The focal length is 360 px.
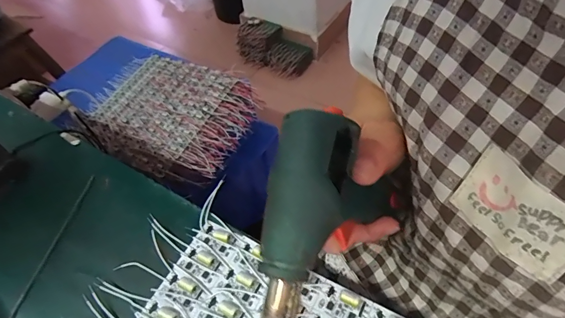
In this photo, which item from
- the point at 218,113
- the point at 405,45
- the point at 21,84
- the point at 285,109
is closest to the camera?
the point at 405,45

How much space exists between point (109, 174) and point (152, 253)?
9.6 centimetres

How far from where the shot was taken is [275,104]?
1.657 m

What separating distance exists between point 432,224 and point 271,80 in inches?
58.77

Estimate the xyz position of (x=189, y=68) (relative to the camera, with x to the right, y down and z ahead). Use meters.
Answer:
(-0.219, -0.213, 0.855)

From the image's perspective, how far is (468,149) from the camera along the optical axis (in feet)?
0.637

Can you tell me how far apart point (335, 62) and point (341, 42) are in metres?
0.126

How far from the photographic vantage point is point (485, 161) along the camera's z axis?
18.7 centimetres

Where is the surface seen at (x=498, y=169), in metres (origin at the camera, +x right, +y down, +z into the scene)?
(0.107, 0.005, 0.180)

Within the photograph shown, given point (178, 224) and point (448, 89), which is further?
point (178, 224)

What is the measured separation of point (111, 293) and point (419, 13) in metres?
0.275

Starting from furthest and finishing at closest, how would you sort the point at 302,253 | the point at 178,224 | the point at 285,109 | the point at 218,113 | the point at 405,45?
the point at 285,109, the point at 218,113, the point at 178,224, the point at 405,45, the point at 302,253

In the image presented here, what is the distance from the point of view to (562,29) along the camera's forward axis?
0.157 m

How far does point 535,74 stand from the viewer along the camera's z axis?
0.170 meters

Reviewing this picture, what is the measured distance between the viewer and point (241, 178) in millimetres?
944

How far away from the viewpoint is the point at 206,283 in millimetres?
261

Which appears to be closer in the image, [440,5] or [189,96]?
[440,5]

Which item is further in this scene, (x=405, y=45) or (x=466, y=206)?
(x=405, y=45)

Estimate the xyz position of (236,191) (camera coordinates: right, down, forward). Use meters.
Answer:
(-0.119, 0.084, 0.942)

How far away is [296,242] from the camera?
0.167m

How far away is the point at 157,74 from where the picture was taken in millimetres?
862

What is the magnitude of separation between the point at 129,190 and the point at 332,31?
1712 millimetres

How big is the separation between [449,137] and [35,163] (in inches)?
13.71
